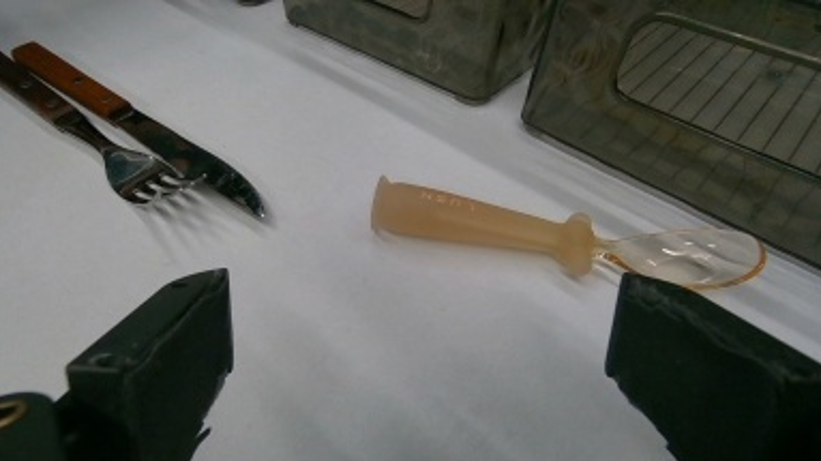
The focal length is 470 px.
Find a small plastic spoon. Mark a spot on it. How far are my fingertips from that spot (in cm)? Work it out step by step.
Where the fingertips would meet: pixel (409, 284), depth: about 11.2 cm
Small plastic spoon: pixel (702, 258), depth: about 16.6 cm
Forward = object depth - fingertip depth = 16.6 - 11.2 = 5.4 cm
Right of the fingertips: about 10.9 cm
Down from the fingertips: about -0.6 cm
Distance = sqrt(forward^2 + right^2 + down^2) = sqrt(5.4^2 + 10.9^2 + (-0.6)^2) = 12.2 cm
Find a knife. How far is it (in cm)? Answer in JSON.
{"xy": [181, 155], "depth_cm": 20.1}
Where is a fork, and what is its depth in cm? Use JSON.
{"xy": [144, 179], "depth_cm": 19.5}
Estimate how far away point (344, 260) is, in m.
0.169
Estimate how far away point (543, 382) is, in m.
0.138
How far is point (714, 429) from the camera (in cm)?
6.7
